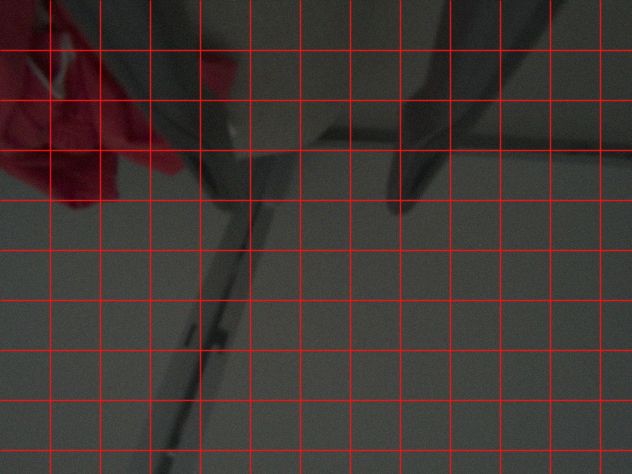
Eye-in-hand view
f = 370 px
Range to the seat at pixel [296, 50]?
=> Roughly 11.9 inches
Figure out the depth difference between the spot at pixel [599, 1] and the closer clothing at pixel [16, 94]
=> Roughly 11.1 inches
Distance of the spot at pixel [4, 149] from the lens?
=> Roughly 9.2 inches
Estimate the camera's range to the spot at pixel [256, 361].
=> Roughly 21.2 inches
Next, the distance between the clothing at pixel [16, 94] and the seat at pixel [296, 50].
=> Roughly 7.6 inches
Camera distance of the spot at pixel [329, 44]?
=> Roughly 12.7 inches
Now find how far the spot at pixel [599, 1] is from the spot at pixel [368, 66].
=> Roughly 13.7 inches
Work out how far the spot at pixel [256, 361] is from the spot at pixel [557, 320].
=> Roughly 17.0 inches
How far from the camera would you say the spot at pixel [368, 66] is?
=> Roughly 25.7 inches
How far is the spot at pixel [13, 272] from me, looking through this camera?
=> Roughly 26.2 inches
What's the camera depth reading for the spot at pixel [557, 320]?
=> Roughly 19.9 inches
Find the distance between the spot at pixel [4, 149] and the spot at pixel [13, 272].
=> Roughly 22.2 inches
